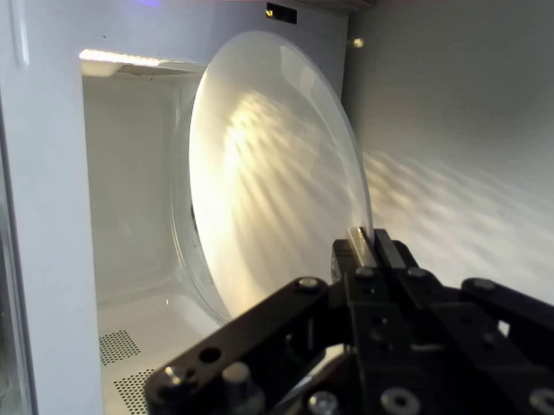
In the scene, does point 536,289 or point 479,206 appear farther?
point 479,206

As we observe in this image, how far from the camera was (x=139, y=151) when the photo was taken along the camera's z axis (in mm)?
514

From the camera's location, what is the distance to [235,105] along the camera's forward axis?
0.24 meters

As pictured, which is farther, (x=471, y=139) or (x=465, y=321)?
(x=471, y=139)

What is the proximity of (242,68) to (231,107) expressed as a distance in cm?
2.6

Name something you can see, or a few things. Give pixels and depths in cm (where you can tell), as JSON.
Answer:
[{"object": "white plate", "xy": [278, 167], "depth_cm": 23.0}, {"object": "glass turntable", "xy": [180, 219]}]

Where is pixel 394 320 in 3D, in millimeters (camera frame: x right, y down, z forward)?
(29, 28, 95)

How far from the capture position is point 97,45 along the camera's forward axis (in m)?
0.21

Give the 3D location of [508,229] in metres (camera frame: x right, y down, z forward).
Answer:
(0.151, 0.014, 0.253)

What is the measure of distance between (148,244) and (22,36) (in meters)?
0.38

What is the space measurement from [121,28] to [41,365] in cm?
19.5

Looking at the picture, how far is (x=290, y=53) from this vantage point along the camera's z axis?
195 mm

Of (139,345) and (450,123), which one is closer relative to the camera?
(450,123)

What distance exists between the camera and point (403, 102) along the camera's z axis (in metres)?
0.30

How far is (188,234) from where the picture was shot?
516mm

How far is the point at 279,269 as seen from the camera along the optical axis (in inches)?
9.56

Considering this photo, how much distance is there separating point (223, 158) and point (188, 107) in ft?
0.79

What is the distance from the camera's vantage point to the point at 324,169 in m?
0.20
